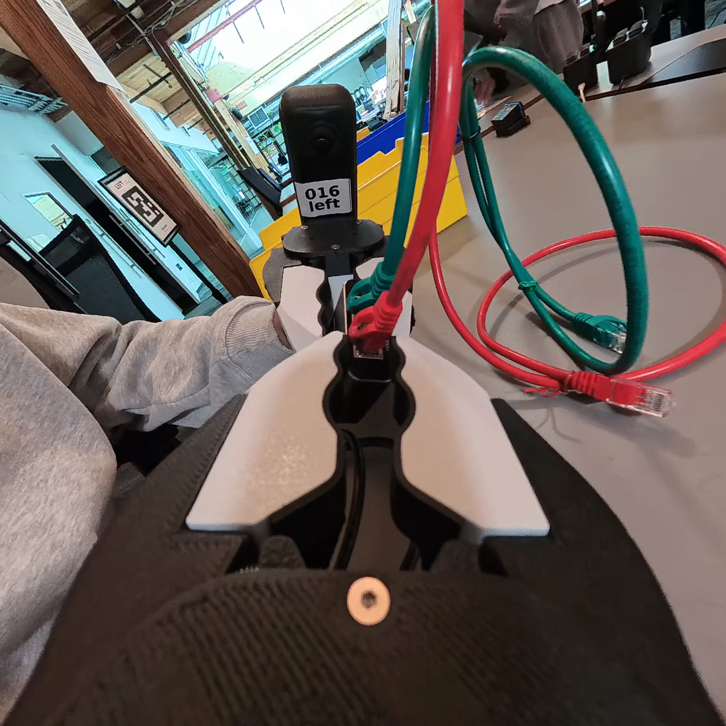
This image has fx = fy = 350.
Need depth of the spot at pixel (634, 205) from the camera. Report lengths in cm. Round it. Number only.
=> 29
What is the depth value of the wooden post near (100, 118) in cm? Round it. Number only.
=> 150
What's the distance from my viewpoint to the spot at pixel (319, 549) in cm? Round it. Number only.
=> 20
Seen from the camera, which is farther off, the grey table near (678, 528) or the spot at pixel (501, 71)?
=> spot at pixel (501, 71)
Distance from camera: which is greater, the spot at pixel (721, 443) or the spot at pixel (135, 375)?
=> spot at pixel (135, 375)
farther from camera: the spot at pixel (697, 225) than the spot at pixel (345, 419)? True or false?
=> True
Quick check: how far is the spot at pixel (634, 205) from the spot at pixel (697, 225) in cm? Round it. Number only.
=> 6
